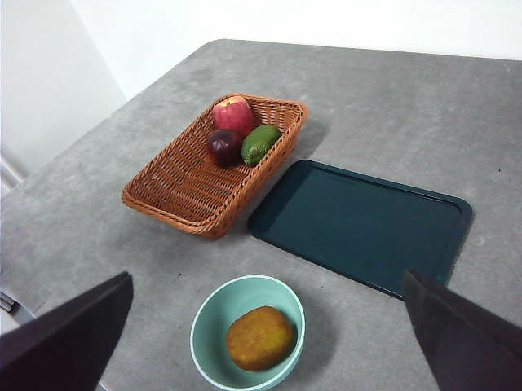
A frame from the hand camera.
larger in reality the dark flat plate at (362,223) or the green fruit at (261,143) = The dark flat plate.
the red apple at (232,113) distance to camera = 62.2 centimetres.
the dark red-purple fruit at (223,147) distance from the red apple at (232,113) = 7.1 centimetres.
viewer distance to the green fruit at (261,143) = 57.8 centimetres.
